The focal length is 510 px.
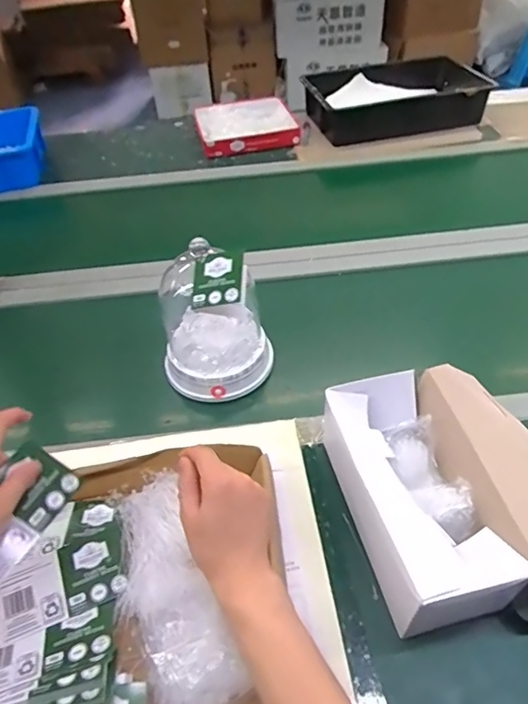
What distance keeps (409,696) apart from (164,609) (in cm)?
23.3

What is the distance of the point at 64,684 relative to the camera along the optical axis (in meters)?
0.433

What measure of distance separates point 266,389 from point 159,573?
2.046ft

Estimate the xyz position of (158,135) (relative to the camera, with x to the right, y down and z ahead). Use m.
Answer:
(-0.274, -0.565, 1.327)

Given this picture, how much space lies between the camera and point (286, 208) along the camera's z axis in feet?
4.246

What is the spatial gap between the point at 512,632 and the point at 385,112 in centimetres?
110.4

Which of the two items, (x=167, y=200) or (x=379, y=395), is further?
(x=167, y=200)

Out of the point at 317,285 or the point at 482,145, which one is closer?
the point at 317,285

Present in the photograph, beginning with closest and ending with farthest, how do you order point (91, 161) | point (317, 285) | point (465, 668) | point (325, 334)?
point (465, 668) < point (317, 285) < point (325, 334) < point (91, 161)

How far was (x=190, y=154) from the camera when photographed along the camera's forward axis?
1.299 meters

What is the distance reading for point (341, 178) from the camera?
1.252 meters

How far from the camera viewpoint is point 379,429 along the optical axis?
0.577 metres

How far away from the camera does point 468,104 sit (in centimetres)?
120.1

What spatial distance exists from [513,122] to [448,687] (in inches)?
49.25

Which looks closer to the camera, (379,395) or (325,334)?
(379,395)

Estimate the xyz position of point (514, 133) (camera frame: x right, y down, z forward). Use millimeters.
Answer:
(590, -514, 1200)

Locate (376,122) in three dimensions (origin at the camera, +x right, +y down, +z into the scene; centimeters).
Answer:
(26.8, -54.7, 121.3)

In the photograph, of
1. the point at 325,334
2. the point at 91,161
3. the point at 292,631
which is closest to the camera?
the point at 292,631

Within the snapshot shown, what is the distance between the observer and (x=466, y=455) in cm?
51.4

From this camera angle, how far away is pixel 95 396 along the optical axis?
3.071 ft

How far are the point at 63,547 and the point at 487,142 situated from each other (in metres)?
1.226

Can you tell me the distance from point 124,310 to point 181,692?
1.990 feet

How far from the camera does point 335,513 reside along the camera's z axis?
56.6 cm
